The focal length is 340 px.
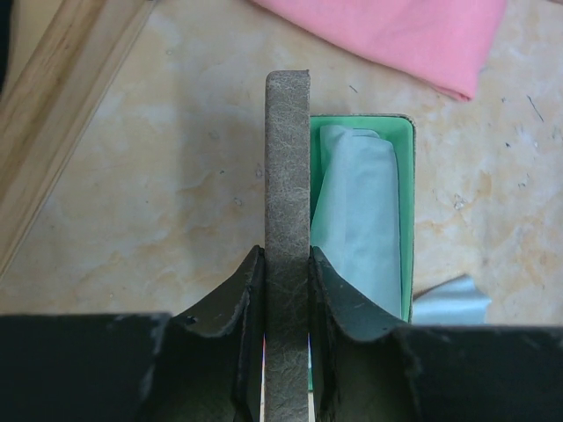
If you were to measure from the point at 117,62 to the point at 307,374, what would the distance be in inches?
8.40

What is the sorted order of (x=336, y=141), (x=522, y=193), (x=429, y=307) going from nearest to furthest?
(x=336, y=141) → (x=429, y=307) → (x=522, y=193)

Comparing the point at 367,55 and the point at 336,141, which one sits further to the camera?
the point at 367,55

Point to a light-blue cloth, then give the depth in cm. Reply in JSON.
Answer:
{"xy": [356, 212], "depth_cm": 19.4}

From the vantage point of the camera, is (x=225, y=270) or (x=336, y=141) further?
(x=225, y=270)

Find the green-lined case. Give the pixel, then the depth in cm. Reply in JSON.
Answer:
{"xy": [405, 212], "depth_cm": 19.7}

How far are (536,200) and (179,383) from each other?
319 millimetres

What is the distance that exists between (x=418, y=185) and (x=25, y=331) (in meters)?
0.257

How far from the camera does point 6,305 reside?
21.2 cm

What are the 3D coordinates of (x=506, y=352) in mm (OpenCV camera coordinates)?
(21, 13, 32)

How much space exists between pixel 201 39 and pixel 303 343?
20.5 cm

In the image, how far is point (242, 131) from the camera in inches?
9.24

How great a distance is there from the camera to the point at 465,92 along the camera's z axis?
0.244 metres

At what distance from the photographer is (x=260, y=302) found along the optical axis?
0.087 metres

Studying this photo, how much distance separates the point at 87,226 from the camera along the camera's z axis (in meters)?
0.220

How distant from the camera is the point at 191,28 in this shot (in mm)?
228

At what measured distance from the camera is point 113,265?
222 mm

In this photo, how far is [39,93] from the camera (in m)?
0.167

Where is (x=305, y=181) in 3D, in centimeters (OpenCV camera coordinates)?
(0.7, -1.1, 12.7)
